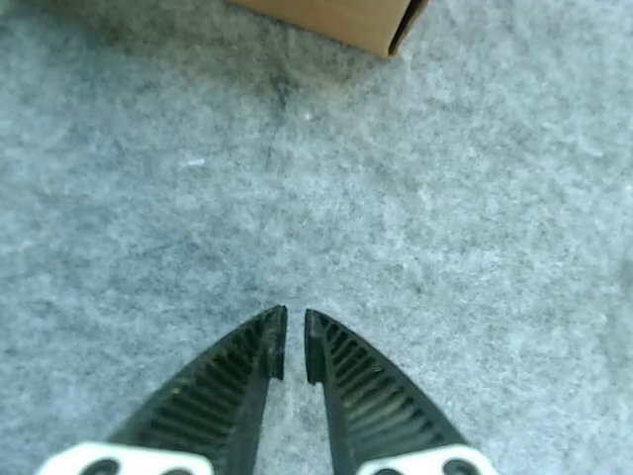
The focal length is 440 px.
Ranking the surface at (220, 396) and the surface at (238, 39) by depth, the farther comes out as the surface at (238, 39).
In camera coordinates, the surface at (217, 70) has a depth of 5.5 in.
The estimated distance from the surface at (238, 39) to the surface at (287, 361) is 4.0 in.
The surface at (287, 361) is at a depth of 5.2 in.
The estimated depth of the surface at (159, 299) from the camera is 5.1 in.
The actual distance between the surface at (159, 299) and the surface at (217, 70) is close to 2.8 in.
